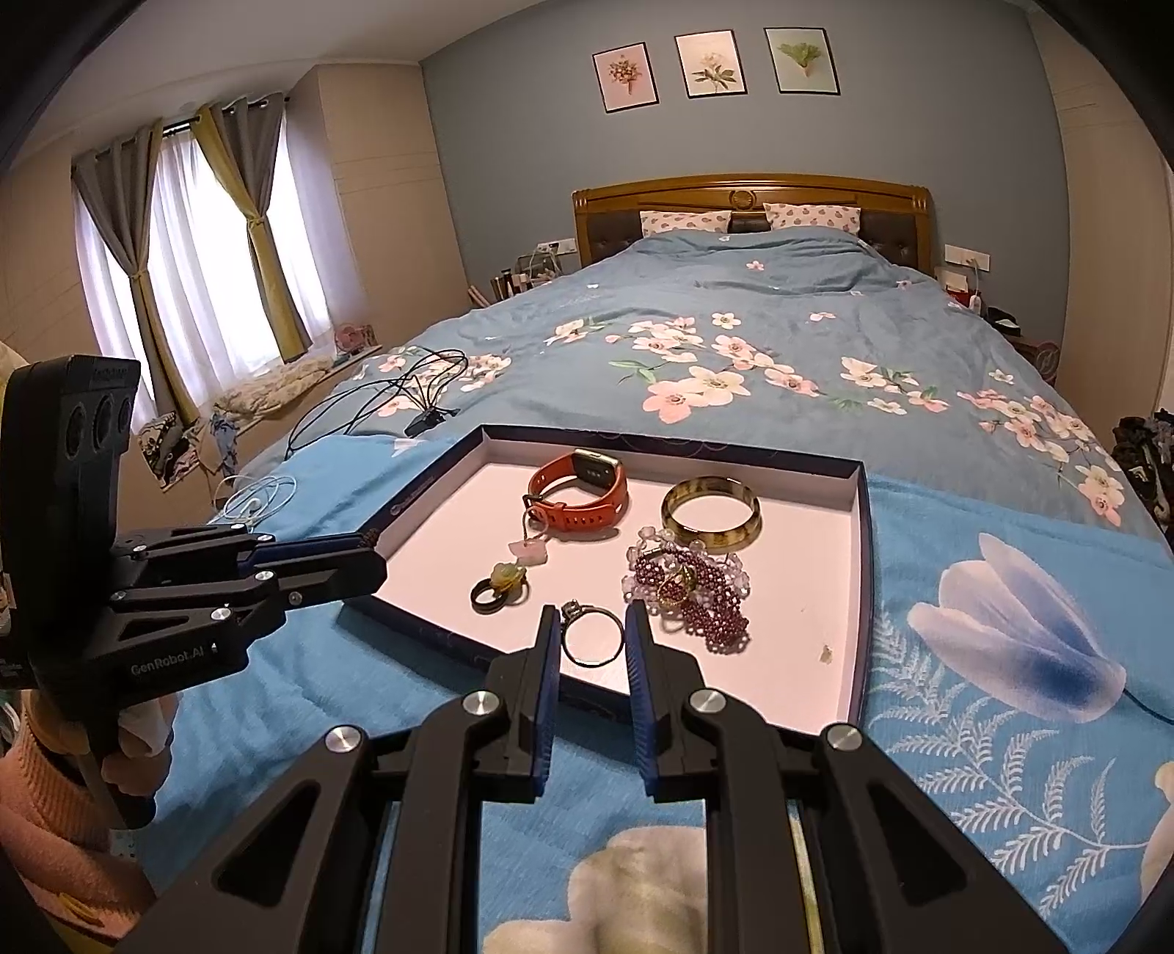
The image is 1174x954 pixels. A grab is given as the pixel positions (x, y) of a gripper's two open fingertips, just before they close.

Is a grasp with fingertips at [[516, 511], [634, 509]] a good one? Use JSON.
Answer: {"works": true}

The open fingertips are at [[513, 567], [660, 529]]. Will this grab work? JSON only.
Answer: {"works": false, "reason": "misses"}

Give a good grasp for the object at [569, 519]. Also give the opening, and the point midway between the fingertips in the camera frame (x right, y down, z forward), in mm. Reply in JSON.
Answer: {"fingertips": [[511, 511], [641, 483]], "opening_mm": 90, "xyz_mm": [-9, -8, 306]}

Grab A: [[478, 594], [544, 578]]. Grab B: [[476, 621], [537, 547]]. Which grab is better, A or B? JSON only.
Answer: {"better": "A", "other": "blocked"}

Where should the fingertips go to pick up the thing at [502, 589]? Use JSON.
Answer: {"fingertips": [[463, 611], [554, 555]]}

